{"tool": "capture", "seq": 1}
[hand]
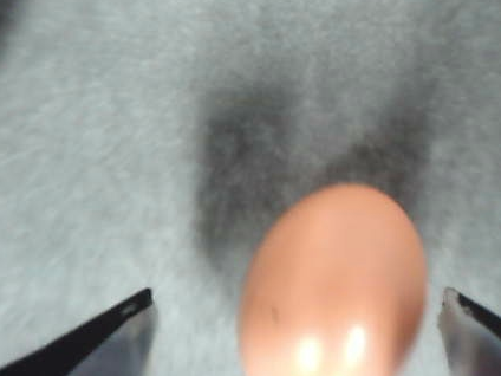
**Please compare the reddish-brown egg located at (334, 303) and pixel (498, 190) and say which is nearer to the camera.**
the reddish-brown egg located at (334, 303)

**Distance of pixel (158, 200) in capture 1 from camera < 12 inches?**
yes

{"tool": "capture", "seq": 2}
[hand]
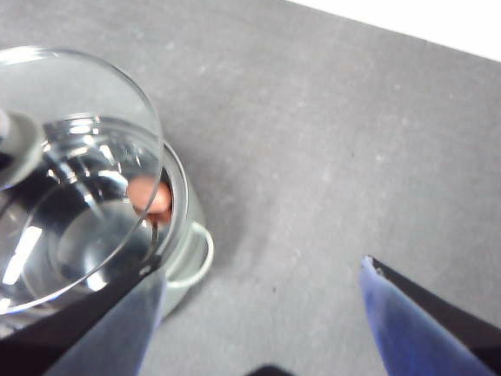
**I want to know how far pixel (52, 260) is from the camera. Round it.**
19 inches

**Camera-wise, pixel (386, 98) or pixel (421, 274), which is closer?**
pixel (421, 274)

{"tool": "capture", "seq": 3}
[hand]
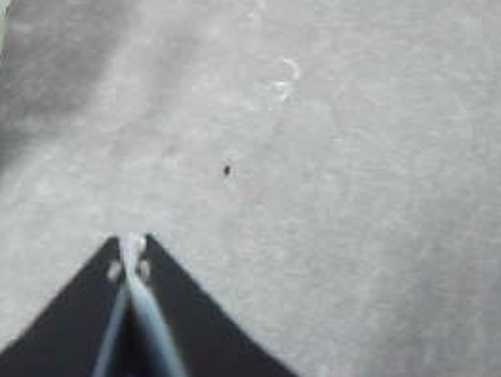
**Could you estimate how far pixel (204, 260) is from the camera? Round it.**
13 inches

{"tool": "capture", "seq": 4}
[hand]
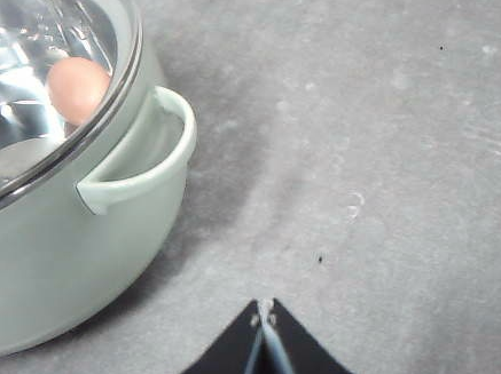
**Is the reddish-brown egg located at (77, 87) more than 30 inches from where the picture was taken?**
no

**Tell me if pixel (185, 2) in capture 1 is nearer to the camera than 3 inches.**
no

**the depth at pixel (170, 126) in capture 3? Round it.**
14 inches

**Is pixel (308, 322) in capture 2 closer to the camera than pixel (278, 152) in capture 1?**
no

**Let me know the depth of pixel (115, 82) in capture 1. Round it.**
6 inches

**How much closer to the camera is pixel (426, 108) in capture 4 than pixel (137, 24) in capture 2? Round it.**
12 inches

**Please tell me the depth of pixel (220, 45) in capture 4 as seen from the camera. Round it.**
19 inches

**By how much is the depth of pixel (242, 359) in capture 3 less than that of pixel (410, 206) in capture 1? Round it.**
2 inches

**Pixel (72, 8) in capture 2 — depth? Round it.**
29 inches

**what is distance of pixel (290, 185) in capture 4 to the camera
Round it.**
15 inches

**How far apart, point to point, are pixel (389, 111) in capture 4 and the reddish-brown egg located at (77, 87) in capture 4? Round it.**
9 inches

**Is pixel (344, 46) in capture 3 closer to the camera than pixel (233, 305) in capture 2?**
yes

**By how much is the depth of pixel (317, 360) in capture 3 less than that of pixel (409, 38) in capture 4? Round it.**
6 inches

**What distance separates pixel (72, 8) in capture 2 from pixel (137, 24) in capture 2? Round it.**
5 inches

